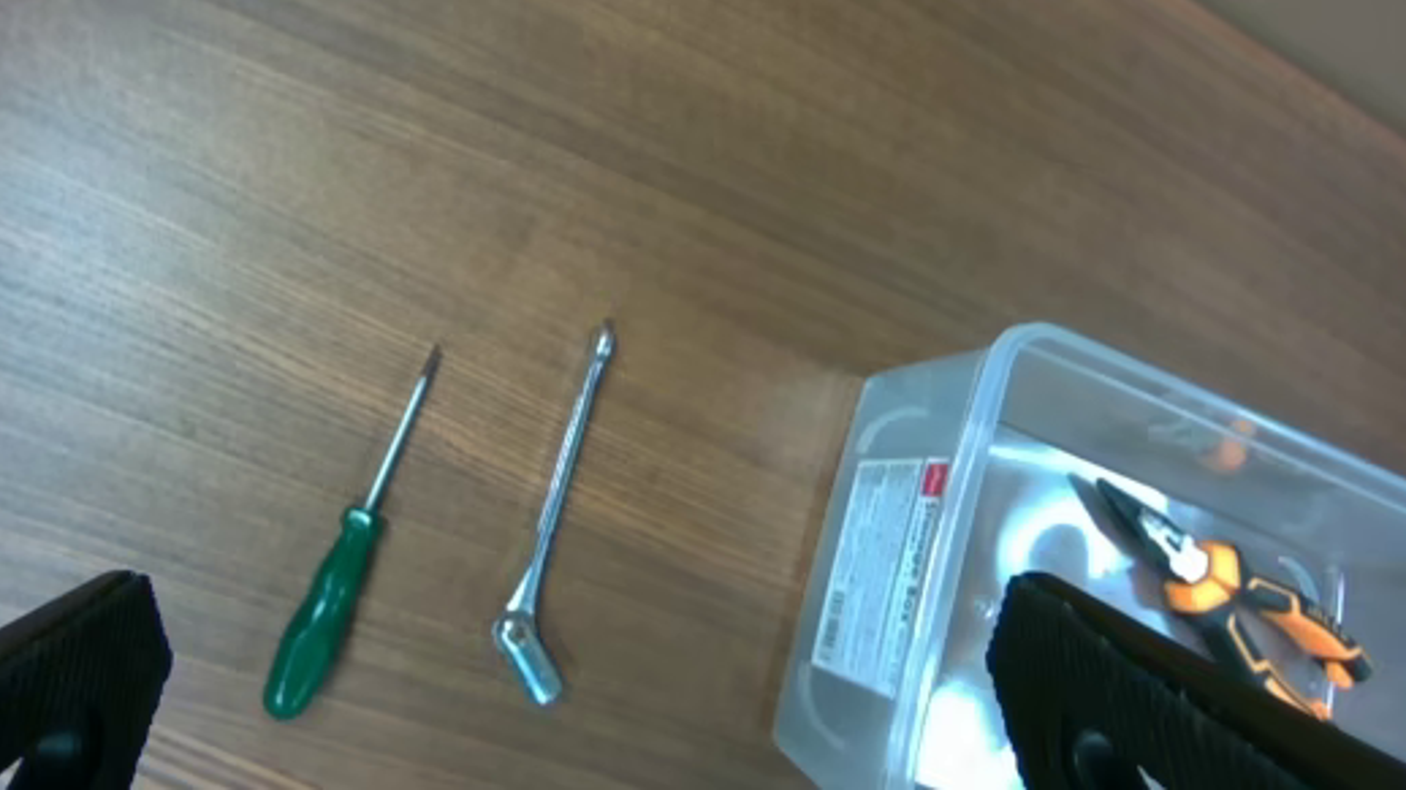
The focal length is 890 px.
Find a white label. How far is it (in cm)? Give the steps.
Position in the image: (883, 541)
Endpoints: (852, 679), (905, 460)
Span in pixels = √((905 - 852)² + (679 - 460)²) = 225 px
Real span ≈ 7.8 cm
Distance from the camera = focal length × real span / span in pixels = 890 × 7.8 / 225 = 30.9 cm
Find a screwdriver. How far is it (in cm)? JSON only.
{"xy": [308, 650], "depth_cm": 30.5}
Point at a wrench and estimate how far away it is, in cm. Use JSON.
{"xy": [514, 628], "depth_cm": 32.8}
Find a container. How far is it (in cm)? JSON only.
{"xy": [992, 427], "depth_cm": 28.8}
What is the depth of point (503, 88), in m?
0.366
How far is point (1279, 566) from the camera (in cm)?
42.9
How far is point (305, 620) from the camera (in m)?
0.307
